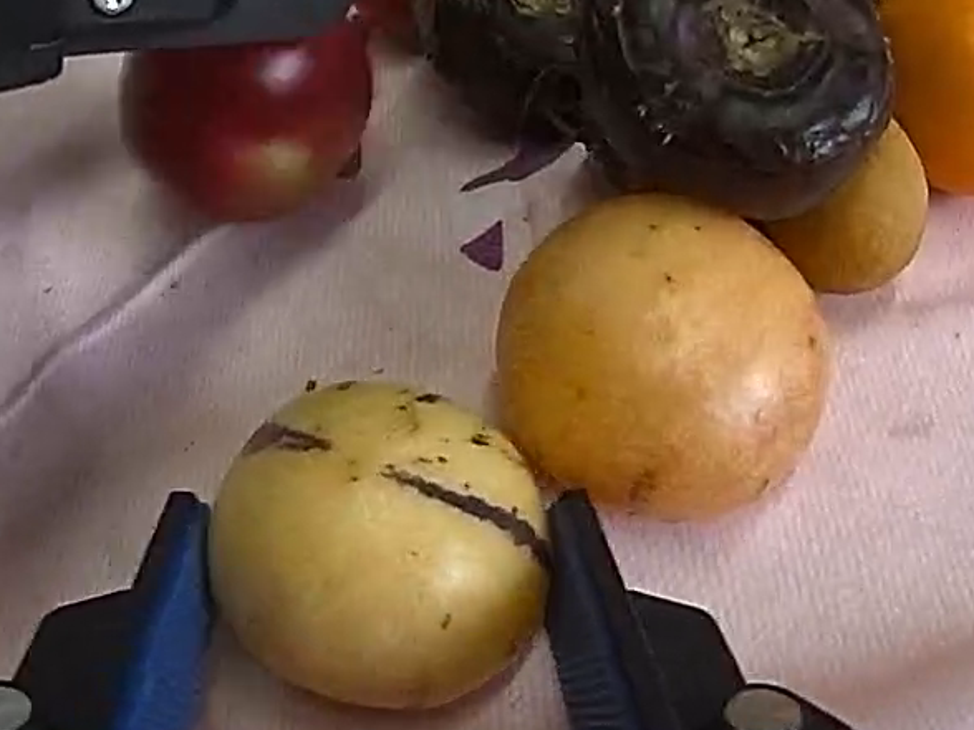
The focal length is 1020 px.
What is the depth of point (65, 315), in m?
0.17
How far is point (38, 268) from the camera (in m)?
0.18
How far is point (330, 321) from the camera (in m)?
0.16
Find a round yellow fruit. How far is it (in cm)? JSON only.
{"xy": [661, 360], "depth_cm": 11.1}
